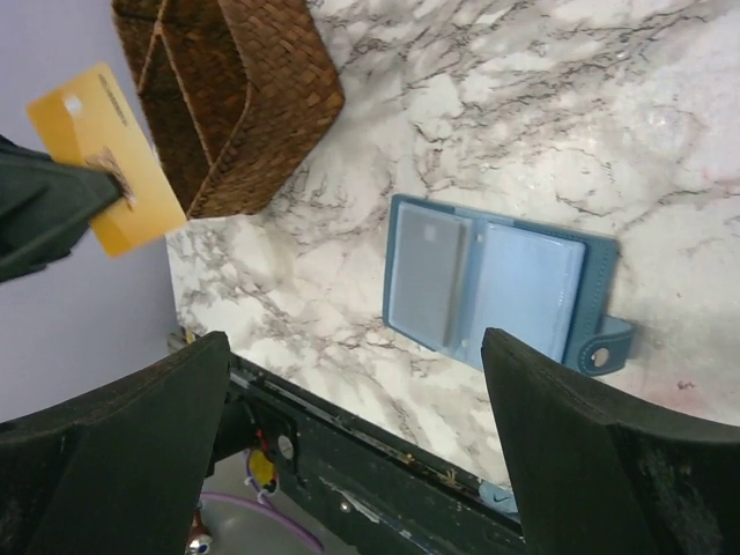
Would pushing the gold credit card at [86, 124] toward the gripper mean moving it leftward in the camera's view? no
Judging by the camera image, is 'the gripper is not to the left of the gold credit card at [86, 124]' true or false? true
